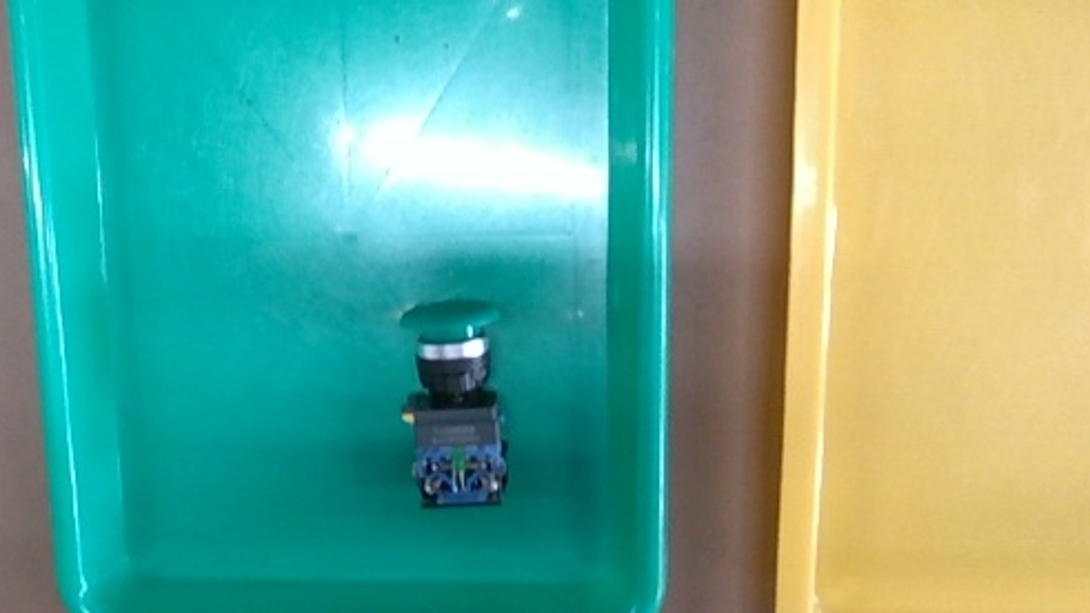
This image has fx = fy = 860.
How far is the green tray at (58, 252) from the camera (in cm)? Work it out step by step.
Physical size ≈ 24.9 cm
Edges: (27, 228), (669, 228)
Apparent size = 669 − 27 = 642 px
Distance from the camera = focal length × physical size ÷ apparent size = 860 × 24.9 ÷ 642 = 33.4 cm
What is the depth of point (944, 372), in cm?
34.4
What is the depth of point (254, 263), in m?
0.36
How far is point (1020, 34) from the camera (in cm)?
32.3
